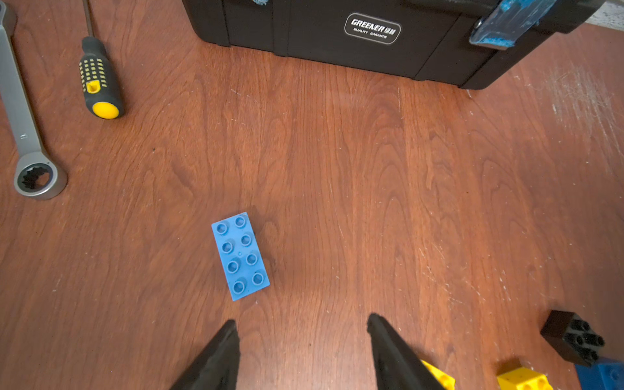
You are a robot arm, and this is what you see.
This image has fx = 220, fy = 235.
[request] Which way do you tap the blue brick at (235, 237), right or left in this view, to open the gap between it and the yellow-tipped screwdriver at (100, 85)?
[A] left
[B] right
[reply] B
[request] A crop window is centered on the blue brick at (235, 237). To re-center it on the yellow-tipped screwdriver at (100, 85), which way should it slide, left or right?
[A] right
[B] left
[reply] B
